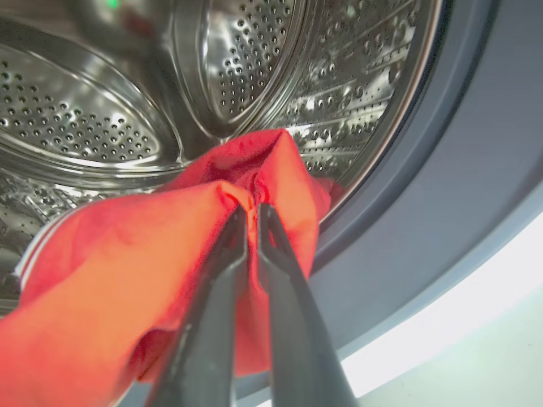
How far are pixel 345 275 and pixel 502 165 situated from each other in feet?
0.402

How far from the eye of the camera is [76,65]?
0.336m

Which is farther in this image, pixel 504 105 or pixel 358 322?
pixel 358 322

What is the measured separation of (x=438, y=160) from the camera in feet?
0.582

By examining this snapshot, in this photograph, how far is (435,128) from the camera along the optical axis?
17.8 cm

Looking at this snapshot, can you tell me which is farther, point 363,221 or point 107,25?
point 107,25

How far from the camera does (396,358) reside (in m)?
0.256

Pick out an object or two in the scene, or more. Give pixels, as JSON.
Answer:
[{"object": "steel drum", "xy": [69, 124]}]

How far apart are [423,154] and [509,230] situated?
0.226 feet

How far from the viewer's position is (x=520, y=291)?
21.3cm

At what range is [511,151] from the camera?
13.5 cm

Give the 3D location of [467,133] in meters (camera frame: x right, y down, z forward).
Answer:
(0.109, -0.039, 0.157)

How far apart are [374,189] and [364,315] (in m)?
0.098

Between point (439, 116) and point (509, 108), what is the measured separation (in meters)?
0.044

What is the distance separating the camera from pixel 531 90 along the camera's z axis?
4.75 inches

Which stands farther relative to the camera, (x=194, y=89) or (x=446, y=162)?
(x=194, y=89)

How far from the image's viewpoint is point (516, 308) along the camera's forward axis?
0.716 ft

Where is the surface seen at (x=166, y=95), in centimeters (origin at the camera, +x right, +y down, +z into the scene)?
(-15.7, -16.1, 40.2)
